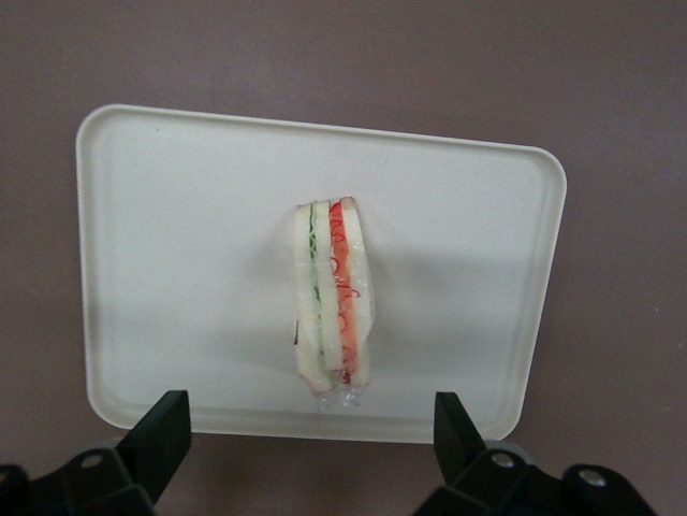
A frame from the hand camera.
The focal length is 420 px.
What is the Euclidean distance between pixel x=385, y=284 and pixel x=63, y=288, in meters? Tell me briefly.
~0.265 meters
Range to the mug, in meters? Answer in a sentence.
I don't see a mug.
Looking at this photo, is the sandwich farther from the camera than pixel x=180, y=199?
No.
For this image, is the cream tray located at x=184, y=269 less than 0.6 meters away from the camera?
Yes.
